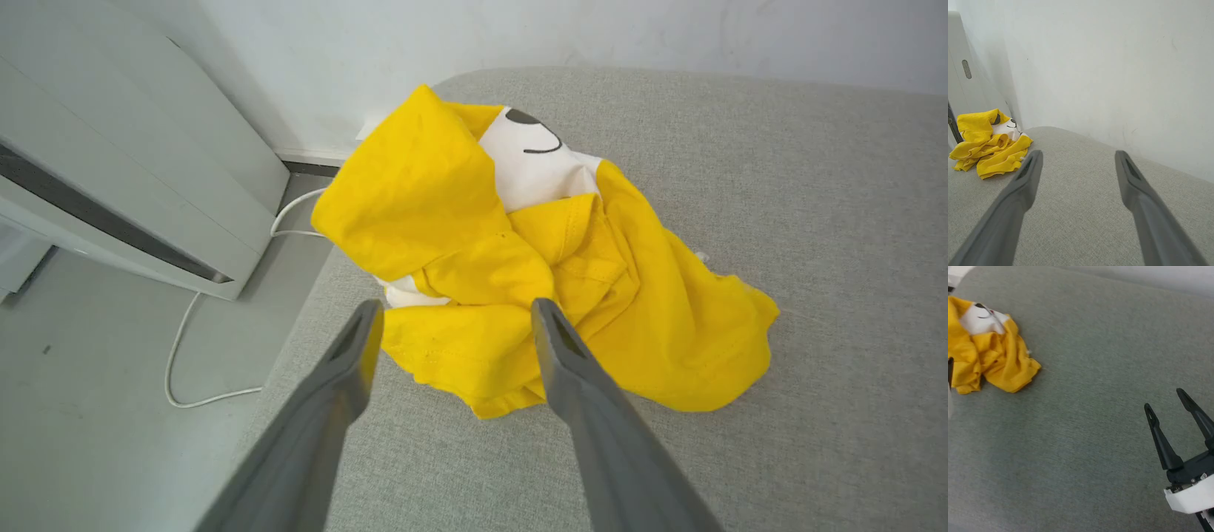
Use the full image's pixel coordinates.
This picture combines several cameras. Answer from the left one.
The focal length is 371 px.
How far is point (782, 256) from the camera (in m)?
0.207
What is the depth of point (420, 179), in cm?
17.1
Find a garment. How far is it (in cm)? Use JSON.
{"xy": [415, 184], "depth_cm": 17.0}
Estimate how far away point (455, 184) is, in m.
0.175
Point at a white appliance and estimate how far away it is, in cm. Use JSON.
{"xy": [112, 169], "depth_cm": 49.8}
